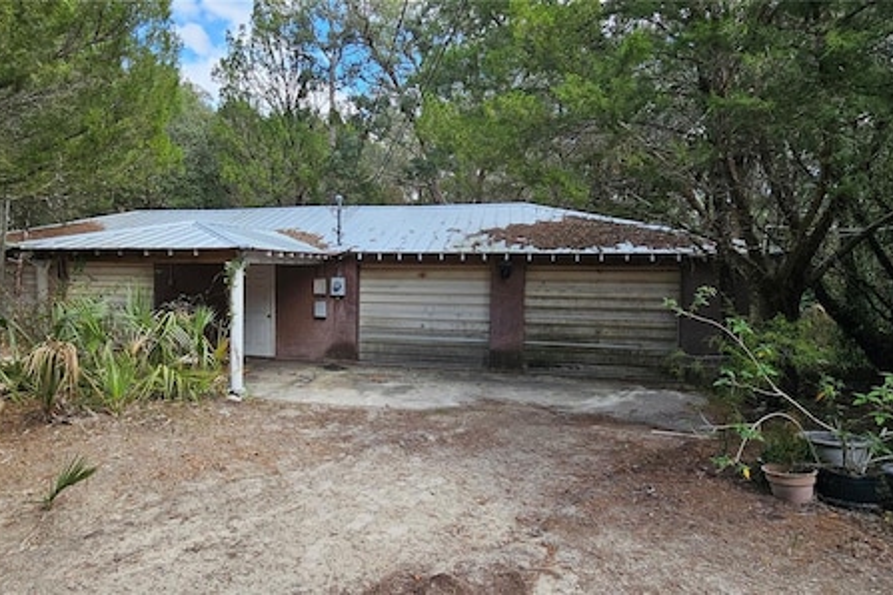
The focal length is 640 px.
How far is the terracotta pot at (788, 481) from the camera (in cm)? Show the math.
Edges: (760, 468), (817, 474)
Real span ≈ 36.6 cm
Apparent span = √((817 - 760)² + (474 - 468)²) = 57 px
Depth = focal length × real span / apparent span = 640 × 36.6 / 57 = 410.9 cm
